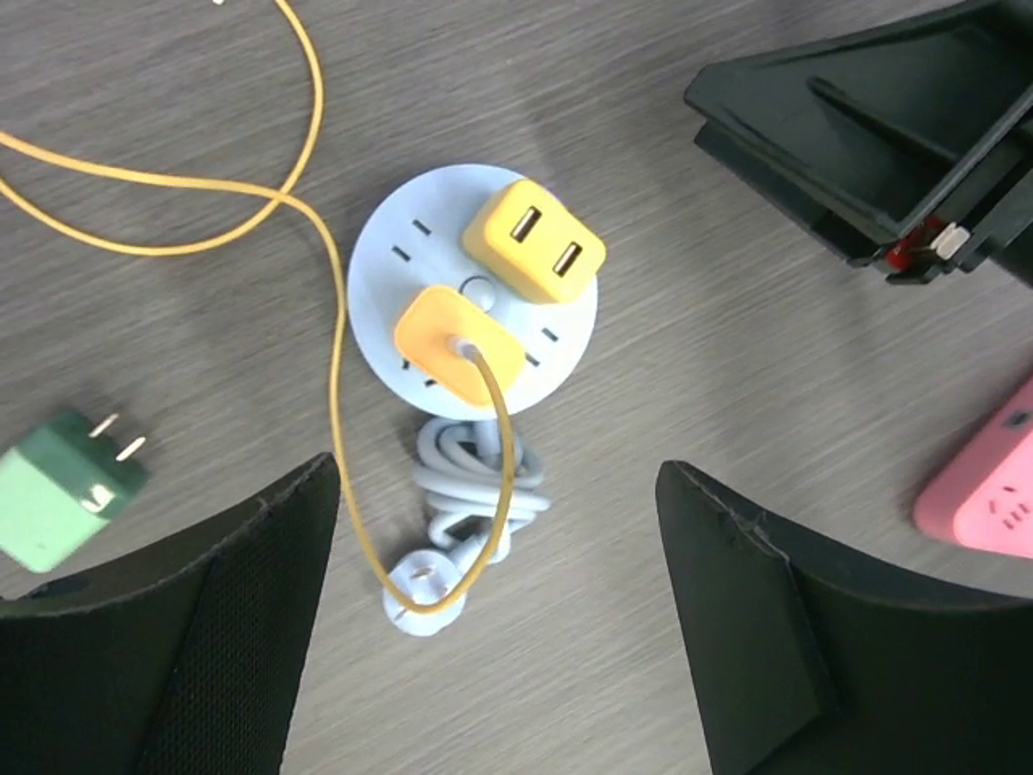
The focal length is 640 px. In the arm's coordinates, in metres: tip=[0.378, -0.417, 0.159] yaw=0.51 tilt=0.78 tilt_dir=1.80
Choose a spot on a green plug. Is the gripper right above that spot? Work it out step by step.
Green plug: pixel (65, 485)
Where the gripper would land: (433, 399)
Offset right in the picture: about -0.134 m
Offset up in the picture: about -0.026 m
Picture right, in the arm's axes = (cos(yaw), sin(yaw)) = (cos(0.51), sin(0.51)) = (0.873, 0.488)
Picture up, in the arm's axes = (-sin(yaw), cos(yaw)) = (-0.488, 0.873)
Move = offset right * picture right + offset up * picture up = -0.134 * (0.873, 0.488) + (-0.026) * (-0.488, 0.873) = (-0.104, -0.088) m
Target = tip + move = (0.378, -0.417) + (-0.104, -0.088) = (0.274, -0.505) m
Distance to move = sqrt((-0.104)^2 + (-0.088)^2) = 0.136 m
Lined up (within 0.02 m)? 0.136 >= 0.02, so no
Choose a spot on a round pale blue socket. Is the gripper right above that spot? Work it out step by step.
Round pale blue socket: pixel (401, 275)
Where the gripper would land: (433, 399)
Offset right in the picture: about -0.013 m
Offset up in the picture: about 0.049 m
Picture right, in the arm's axes = (cos(yaw), sin(yaw)) = (cos(0.51), sin(0.51)) = (0.873, 0.488)
Picture up, in the arm's axes = (-sin(yaw), cos(yaw)) = (-0.488, 0.873)
Move = offset right * picture right + offset up * picture up = -0.013 * (0.873, 0.488) + 0.049 * (-0.488, 0.873) = (-0.035, 0.036) m
Target = tip + move = (0.378, -0.417) + (-0.035, 0.036) = (0.343, -0.381) m
Distance to move = sqrt((-0.035)^2 + 0.036^2) = 0.050 m
Lined up (within 0.02 m)? 0.050 >= 0.02, so no
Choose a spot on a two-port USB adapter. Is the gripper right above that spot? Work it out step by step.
Two-port USB adapter: pixel (533, 244)
Where the gripper would land: (433, 399)
Offset right in the picture: about 0.026 m
Offset up in the picture: about 0.057 m
Picture right, in the arm's axes = (cos(yaw), sin(yaw)) = (cos(0.51), sin(0.51)) = (0.873, 0.488)
Picture up, in the arm's axes = (-sin(yaw), cos(yaw)) = (-0.488, 0.873)
Move = offset right * picture right + offset up * picture up = 0.026 * (0.873, 0.488) + 0.057 * (-0.488, 0.873) = (-0.005, 0.062) m
Target = tip + move = (0.378, -0.417) + (-0.005, 0.062) = (0.373, -0.355) m
Distance to move = sqrt((-0.005)^2 + 0.062^2) = 0.062 m
Lined up (within 0.02 m)? 0.062 >= 0.02, so no
